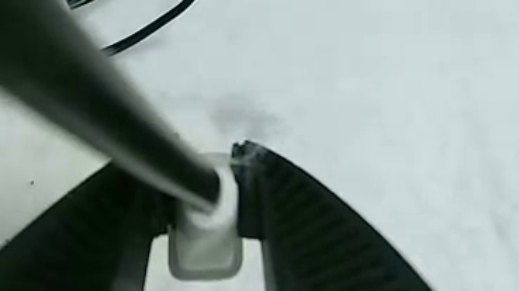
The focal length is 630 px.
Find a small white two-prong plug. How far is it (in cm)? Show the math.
Pixel: (204, 250)
Opposite edges: (178, 218), (237, 216)
Size in pixels = sqrt((237 - 178)**2 + (218 - 216)**2) = 59 px
Actual size ~ 1.1 cm
Depth = focal length * actual size / size in pixels = 630 * 1.1 / 59 = 11.7 cm
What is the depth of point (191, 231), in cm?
12.1
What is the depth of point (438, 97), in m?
0.284
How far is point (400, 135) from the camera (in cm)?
26.8
